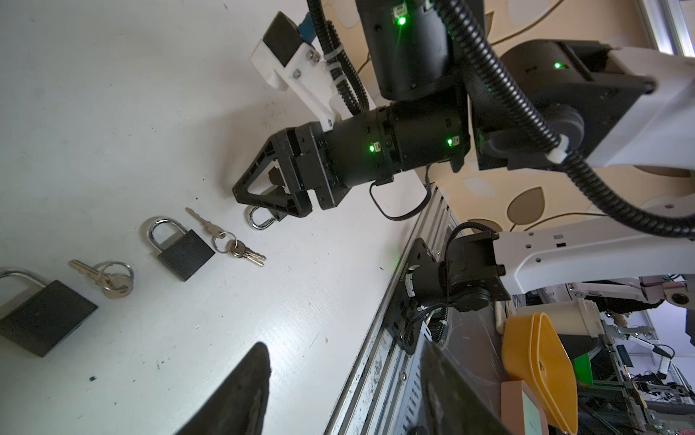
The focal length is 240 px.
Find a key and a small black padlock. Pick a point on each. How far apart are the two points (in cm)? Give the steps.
Key: at (240, 251), depth ~ 24.1 cm
Small black padlock: at (189, 252), depth ~ 20.4 cm
Offset across the image ~ 2.7 cm
Depth offset = 24.1 - 20.4 = 3.7 cm
Distance = sqrt(offset across the image**2 + depth offset**2) = sqrt(2.7**2 + 3.7**2) = 4.6 cm
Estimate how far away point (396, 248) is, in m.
0.433
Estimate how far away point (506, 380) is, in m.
0.560
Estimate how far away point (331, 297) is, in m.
0.303
